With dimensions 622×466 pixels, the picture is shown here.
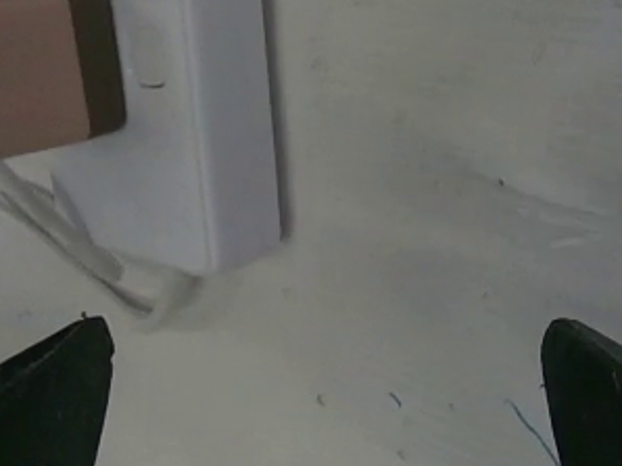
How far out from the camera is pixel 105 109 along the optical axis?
223 mm

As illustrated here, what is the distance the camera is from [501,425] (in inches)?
8.41

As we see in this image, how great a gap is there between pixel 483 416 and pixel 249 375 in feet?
0.304

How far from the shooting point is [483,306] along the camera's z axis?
207 mm

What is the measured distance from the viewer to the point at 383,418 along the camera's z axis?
0.797 ft

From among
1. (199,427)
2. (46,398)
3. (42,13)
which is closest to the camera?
(46,398)

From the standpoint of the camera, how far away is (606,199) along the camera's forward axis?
0.178m

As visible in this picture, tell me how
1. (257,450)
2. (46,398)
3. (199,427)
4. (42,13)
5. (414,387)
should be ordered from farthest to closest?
1. (199,427)
2. (257,450)
3. (414,387)
4. (42,13)
5. (46,398)

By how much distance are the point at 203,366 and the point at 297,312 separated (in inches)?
2.33

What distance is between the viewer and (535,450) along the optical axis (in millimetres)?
208

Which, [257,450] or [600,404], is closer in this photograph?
[600,404]

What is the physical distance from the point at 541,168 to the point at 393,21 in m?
0.052

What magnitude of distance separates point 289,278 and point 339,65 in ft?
0.230

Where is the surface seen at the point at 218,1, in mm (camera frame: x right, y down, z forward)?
(-24, -60, 214)

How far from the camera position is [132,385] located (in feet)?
1.099

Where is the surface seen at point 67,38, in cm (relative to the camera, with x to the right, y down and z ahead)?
(-6.2, -5.0, 21.3)

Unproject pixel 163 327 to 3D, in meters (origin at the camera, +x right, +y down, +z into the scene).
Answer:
(-0.055, 0.035, 0.307)

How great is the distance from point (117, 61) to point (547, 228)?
0.121m

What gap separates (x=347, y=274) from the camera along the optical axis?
0.237m

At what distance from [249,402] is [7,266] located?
159mm

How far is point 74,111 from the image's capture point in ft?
0.713

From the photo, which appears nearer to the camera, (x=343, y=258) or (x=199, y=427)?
(x=343, y=258)
